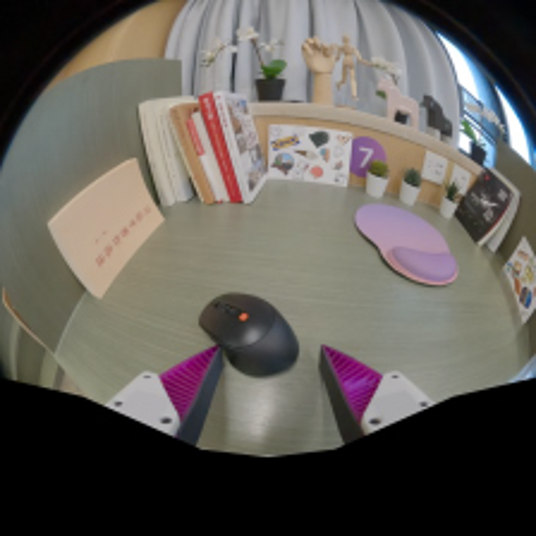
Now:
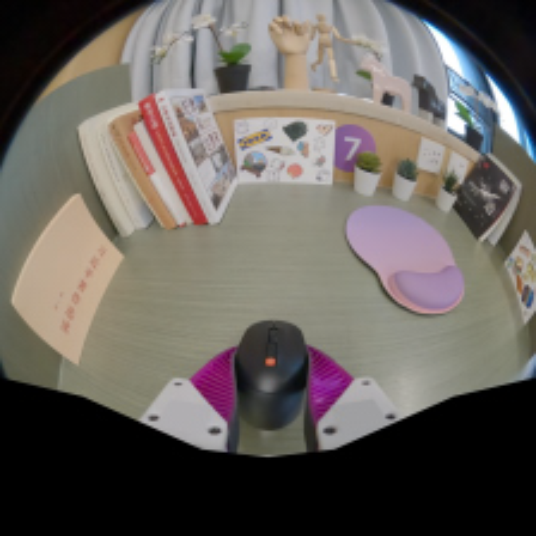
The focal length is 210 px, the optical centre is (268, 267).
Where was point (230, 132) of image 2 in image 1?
[265, 134]
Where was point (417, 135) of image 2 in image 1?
[423, 148]
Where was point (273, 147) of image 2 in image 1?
[300, 150]
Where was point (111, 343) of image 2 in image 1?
[143, 279]
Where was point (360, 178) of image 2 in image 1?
[371, 182]
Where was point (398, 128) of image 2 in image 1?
[405, 141]
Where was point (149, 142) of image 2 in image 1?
[203, 129]
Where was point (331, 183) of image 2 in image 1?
[346, 185]
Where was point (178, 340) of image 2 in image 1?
[209, 276]
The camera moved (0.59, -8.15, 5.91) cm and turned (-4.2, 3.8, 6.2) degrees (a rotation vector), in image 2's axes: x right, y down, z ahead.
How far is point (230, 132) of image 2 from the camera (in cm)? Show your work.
In image 1: (265, 134)
Lens distortion: too large to triangulate
Estimated depth ≈ 37.4 cm
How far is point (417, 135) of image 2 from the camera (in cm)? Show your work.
In image 1: (423, 148)
Lens distortion: too large to triangulate
Estimated depth ≈ 31.3 cm
